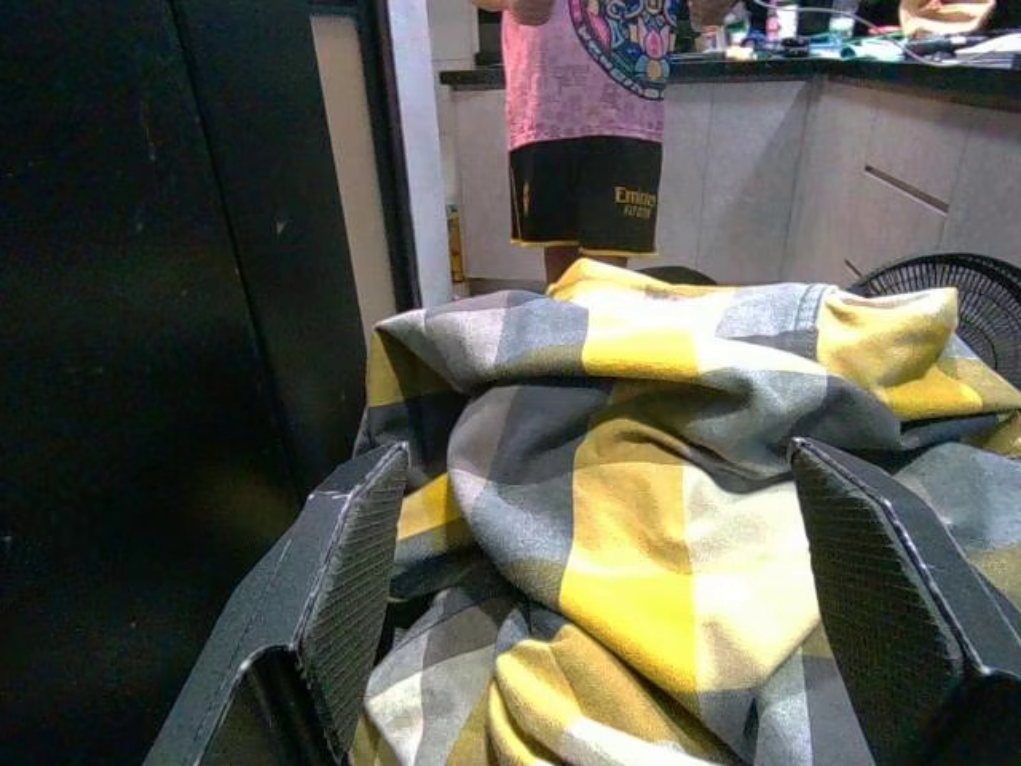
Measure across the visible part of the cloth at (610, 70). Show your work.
Actual span ~ 29.9 cm
Opposite edges: (505, 76), (669, 67)
Span in the image = sqrt((669 - 505)**2 + (76 - 67)**2) = 164 px
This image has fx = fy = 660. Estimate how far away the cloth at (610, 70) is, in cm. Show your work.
Distance from the camera = focal length * actual span / span in the image = 660 * 29.9 / 164 = 120.3 cm
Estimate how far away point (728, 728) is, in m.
0.139
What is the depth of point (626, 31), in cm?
113.6
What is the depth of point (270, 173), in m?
0.269
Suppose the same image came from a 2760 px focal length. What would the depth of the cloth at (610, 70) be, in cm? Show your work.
Distance from the camera = focal length * actual span / span in the image = 2760 * 29.9 / 164 = 503.2 cm
